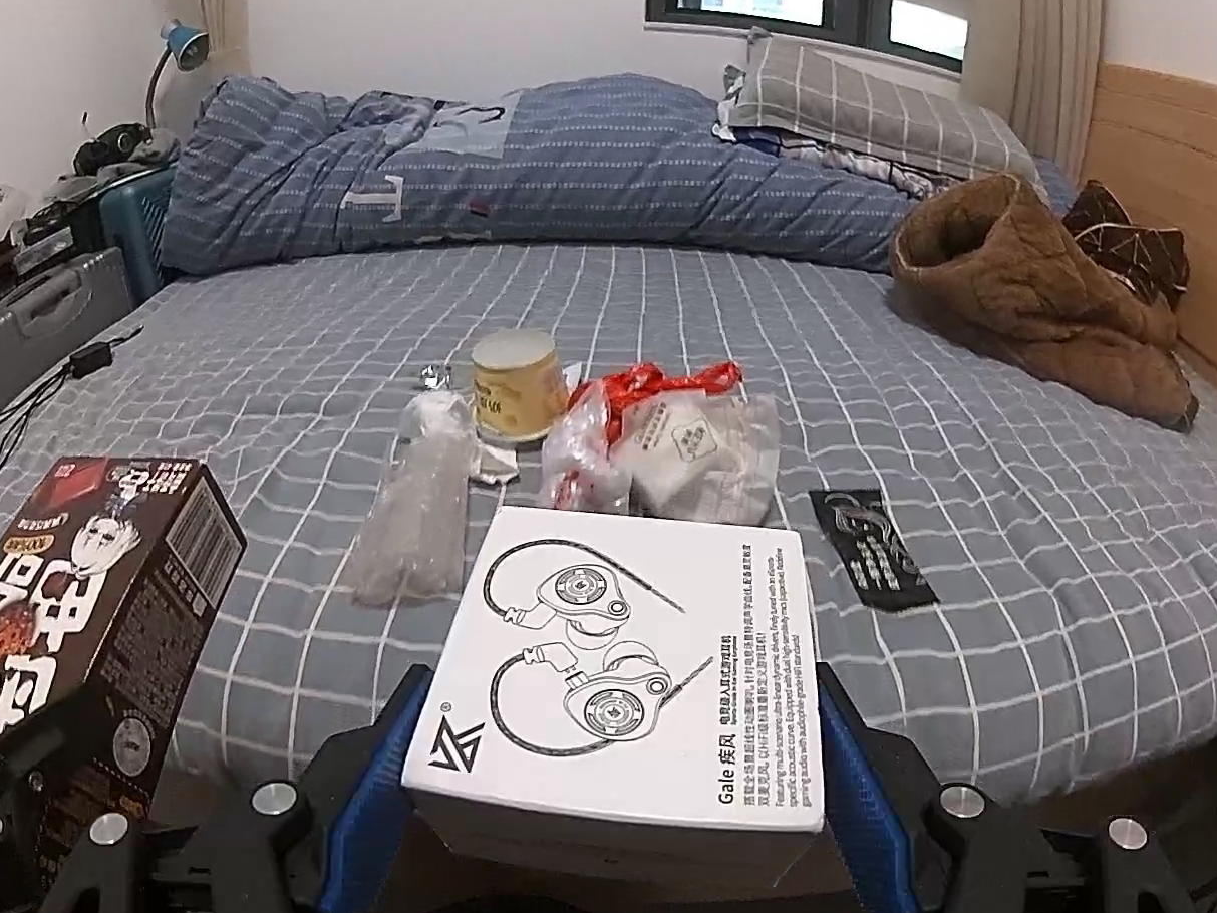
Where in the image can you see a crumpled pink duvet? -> not in this picture
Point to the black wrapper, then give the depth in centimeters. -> [872, 551], 39.3 cm
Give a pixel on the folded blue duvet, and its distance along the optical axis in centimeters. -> [511, 170], 90.2 cm
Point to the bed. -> [1062, 571]
